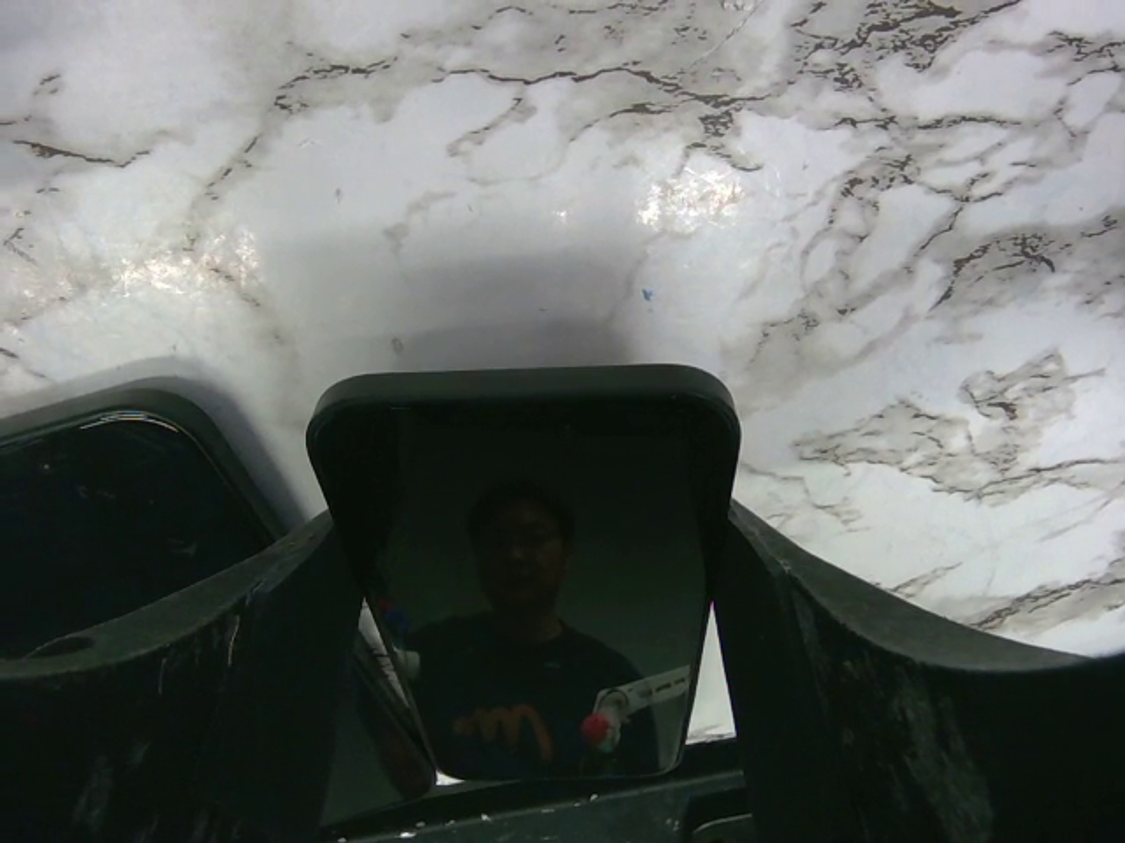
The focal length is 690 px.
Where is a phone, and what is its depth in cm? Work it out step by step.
Position in the image: (529, 517)
Edges: (362, 579), (713, 568)
Apparent size = sqrt((713 - 362)^2 + (579 - 568)^2) = 351 px
Physical size: about 6.6 cm
Depth = focal length * physical size / apparent size = 690 * 6.6 / 351 = 13.0 cm
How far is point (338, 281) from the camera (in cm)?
12.4
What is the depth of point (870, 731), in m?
0.067
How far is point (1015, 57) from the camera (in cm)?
12.1
